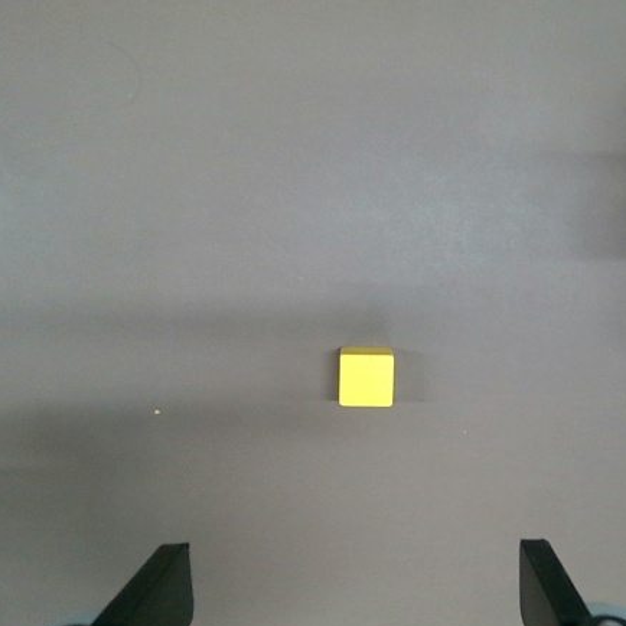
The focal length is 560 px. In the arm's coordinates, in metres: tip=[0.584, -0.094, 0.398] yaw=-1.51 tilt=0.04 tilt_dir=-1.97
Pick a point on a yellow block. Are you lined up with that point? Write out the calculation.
Yellow block: at (365, 367)
Where the gripper would land: (362, 361)
Gap right in the picture: about 0.003 m
Gap up in the picture: about -0.005 m
Picture right, in the arm's axes = (cos(yaw), sin(yaw)) = (cos(-1.51), sin(-1.51)) = (0.061, -0.998)
Picture up, in the arm's axes = (-sin(yaw), cos(yaw)) = (0.998, 0.061)
Move = gap right * picture right + gap up * picture up = 0.003 * (0.061, -0.998) + (-0.005) * (0.998, 0.061) = (-0.005, -0.003) m
Target = tip + move = (0.584, -0.094) + (-0.005, -0.003) = (0.579, -0.097) m
Distance to move = sqrt((-0.005)^2 + (-0.003)^2) = 0.006 m
Lined up (within 0.02 m)? 0.006 < 0.02, so yes
